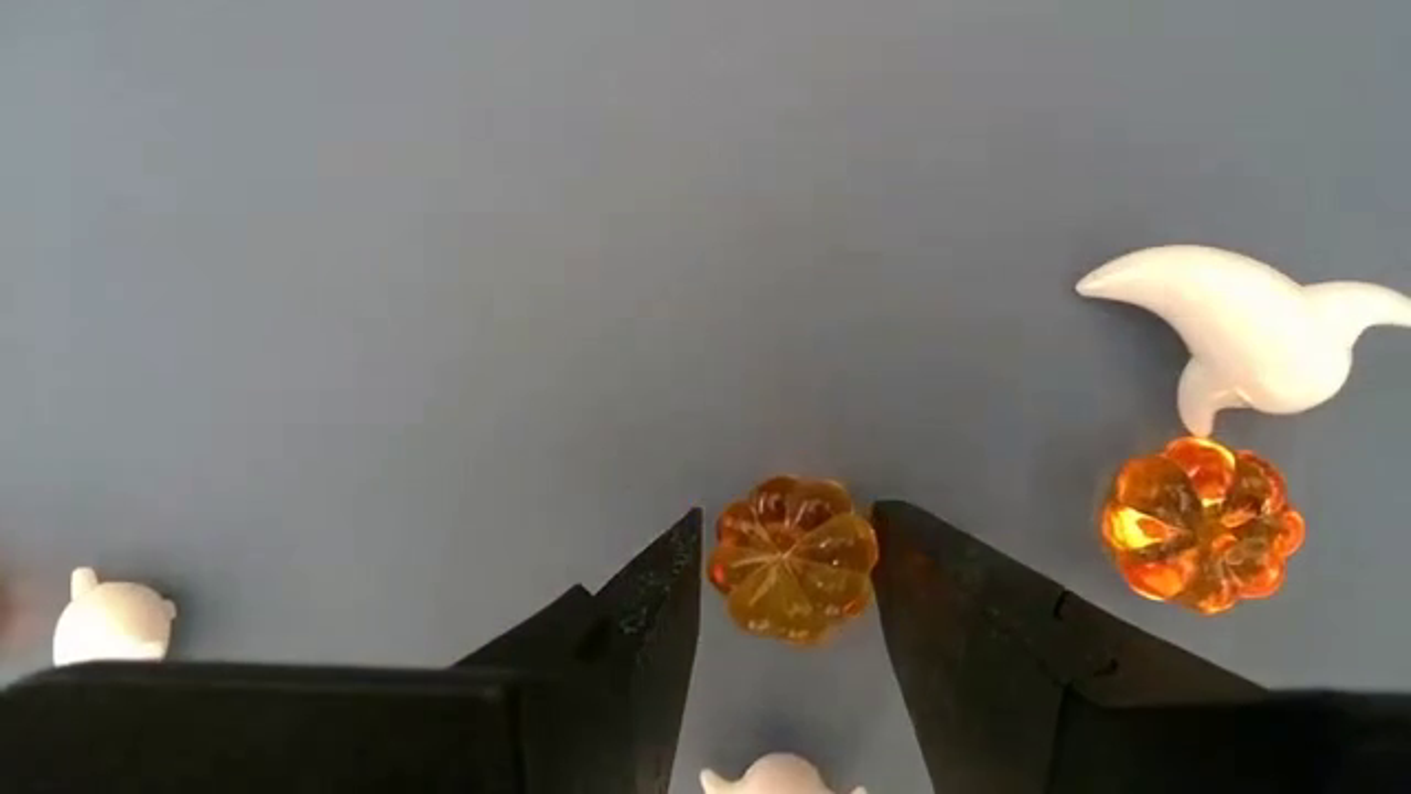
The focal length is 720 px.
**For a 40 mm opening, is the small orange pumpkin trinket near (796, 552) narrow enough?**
Yes.

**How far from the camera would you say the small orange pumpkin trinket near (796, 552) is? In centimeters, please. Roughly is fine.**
10 cm.

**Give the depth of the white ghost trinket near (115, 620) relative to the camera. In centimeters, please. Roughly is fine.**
11 cm.

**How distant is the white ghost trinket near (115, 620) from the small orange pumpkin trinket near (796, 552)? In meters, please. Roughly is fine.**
0.11 m.

